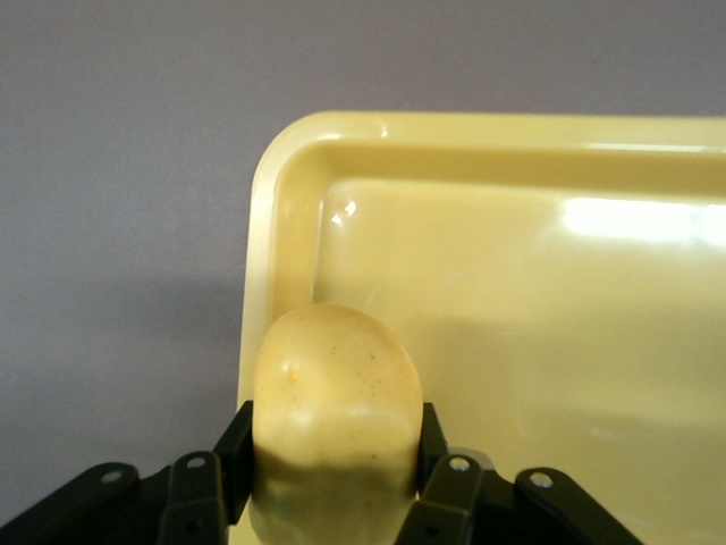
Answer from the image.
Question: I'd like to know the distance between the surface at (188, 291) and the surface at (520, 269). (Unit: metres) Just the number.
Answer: 0.180

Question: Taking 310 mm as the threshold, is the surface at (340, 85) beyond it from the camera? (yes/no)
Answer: no

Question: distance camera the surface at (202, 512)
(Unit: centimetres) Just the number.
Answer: 9.0

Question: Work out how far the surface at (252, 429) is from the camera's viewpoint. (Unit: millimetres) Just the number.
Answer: 140

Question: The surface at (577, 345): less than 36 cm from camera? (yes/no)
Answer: yes

